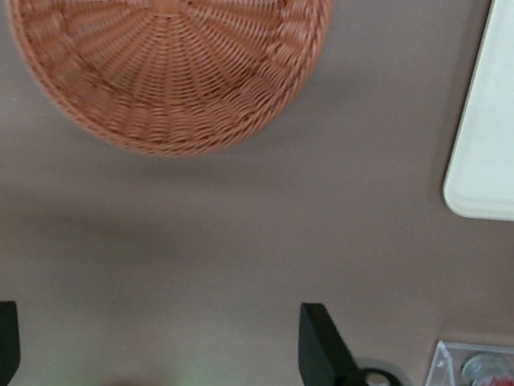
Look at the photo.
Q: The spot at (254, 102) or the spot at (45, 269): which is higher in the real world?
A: the spot at (254, 102)
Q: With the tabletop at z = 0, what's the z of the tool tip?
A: ~36.4 cm
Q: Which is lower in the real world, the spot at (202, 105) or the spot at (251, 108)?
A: the spot at (202, 105)
